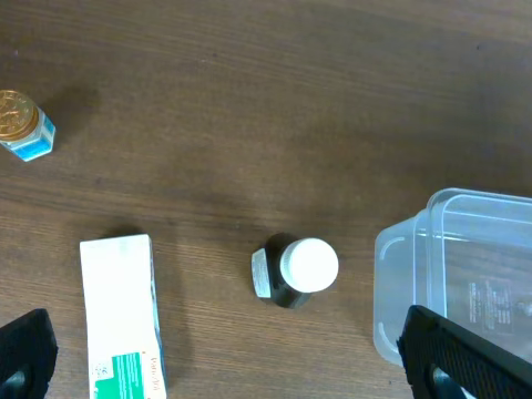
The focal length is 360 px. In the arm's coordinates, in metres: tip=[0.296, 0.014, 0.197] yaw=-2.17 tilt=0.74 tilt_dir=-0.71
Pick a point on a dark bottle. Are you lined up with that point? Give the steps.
Dark bottle: pixel (295, 264)
Where the gripper would land if it went straight down: (203, 311)
Offset right in the picture ≈ 0.046 m
Offset up in the picture ≈ 0.028 m
Picture right, in the arm's axes = (cos(yaw), sin(yaw)) = (cos(-2.17), sin(-2.17)) = (-0.564, -0.826)
Picture up, in the arm's axes = (-sin(yaw), cos(yaw)) = (0.826, -0.564)
Move = offset right * picture right + offset up * picture up = 0.046 * (-0.564, -0.826) + 0.028 * (0.826, -0.564) = (-0.003, -0.054) m
Goal = tip + move = (0.296, 0.014) + (-0.003, -0.054) = (0.293, -0.040) m
Length of the move = sqrt((-0.003)^2 + (-0.054)^2) = 0.054 m
Lined up (within 0.02 m)? 0.054 >= 0.02, so no
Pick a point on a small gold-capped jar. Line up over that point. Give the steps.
Small gold-capped jar: pixel (14, 121)
Where the gripper would land if it went straight down: (203, 311)
Offset right in the picture ≈ -0.146 m
Offset up in the picture ≈ 0.134 m
Picture right, in the arm's axes = (cos(yaw), sin(yaw)) = (cos(-2.17), sin(-2.17)) = (-0.564, -0.826)
Picture up, in the arm's axes = (-sin(yaw), cos(yaw)) = (0.826, -0.564)
Move = offset right * picture right + offset up * picture up = -0.146 * (-0.564, -0.826) + 0.134 * (0.826, -0.564) = (0.193, 0.045) m
Goal = tip + move = (0.296, 0.014) + (0.193, 0.045) = (0.489, 0.059) m
Length of the move = sqrt(0.193^2 + 0.045^2) = 0.198 m
Lined up to begin with (within 0.02 m)? 0.198 >= 0.02, so no
